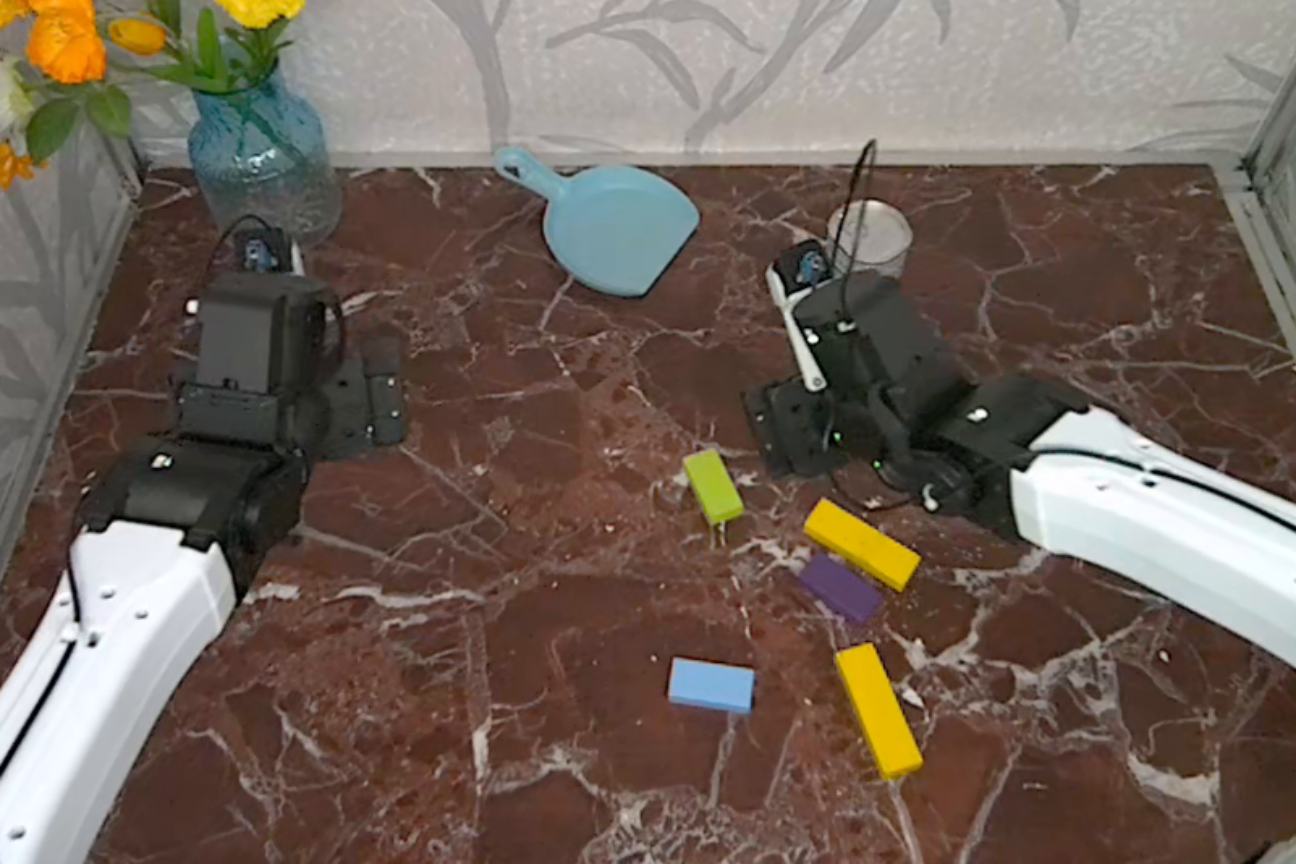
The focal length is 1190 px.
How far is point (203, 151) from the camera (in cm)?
108.6
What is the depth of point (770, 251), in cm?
116.2
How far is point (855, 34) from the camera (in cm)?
116.7
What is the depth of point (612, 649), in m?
0.908
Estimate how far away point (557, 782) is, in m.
0.846
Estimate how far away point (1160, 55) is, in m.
1.184
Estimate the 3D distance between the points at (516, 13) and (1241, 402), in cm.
74.9
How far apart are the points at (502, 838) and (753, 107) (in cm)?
72.1
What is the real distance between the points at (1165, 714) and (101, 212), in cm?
108.4
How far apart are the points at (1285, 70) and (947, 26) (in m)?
0.349
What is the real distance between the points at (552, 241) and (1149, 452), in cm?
66.7
